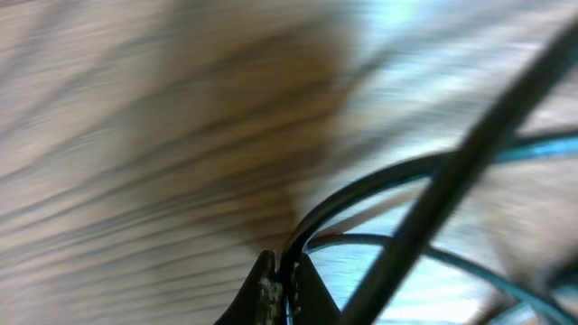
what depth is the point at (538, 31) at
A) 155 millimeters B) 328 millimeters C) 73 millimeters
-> C
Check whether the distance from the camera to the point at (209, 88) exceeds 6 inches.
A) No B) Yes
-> A
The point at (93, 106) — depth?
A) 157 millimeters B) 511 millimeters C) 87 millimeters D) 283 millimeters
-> C
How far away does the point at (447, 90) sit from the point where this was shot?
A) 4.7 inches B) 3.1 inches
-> B
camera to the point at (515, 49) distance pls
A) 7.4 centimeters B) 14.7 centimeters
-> A
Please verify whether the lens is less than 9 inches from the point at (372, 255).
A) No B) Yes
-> B
